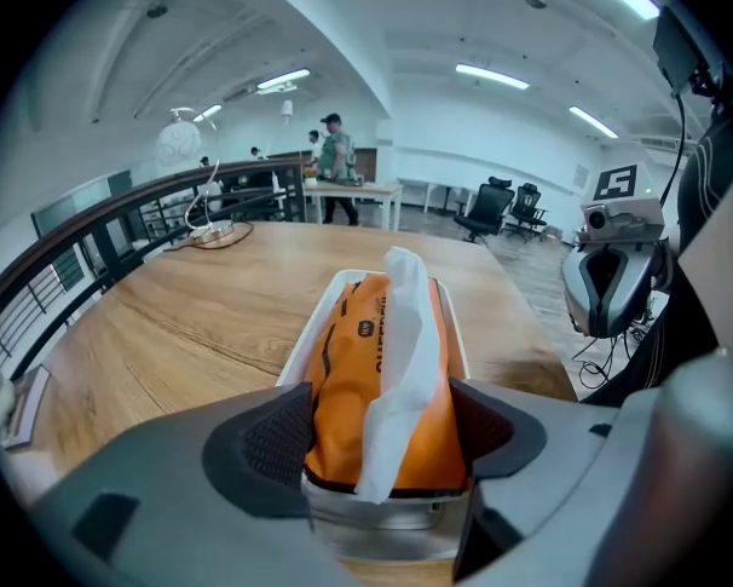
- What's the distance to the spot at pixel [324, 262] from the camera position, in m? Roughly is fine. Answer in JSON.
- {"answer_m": 0.36}
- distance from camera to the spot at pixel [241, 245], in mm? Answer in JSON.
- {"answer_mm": 433}
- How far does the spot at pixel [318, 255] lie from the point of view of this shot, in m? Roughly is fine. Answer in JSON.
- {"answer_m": 0.38}
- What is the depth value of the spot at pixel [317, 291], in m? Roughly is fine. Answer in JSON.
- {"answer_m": 0.29}
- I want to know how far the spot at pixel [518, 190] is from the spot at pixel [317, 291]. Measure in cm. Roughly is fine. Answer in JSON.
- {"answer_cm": 506}
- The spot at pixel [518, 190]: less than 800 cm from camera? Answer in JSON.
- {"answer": true}
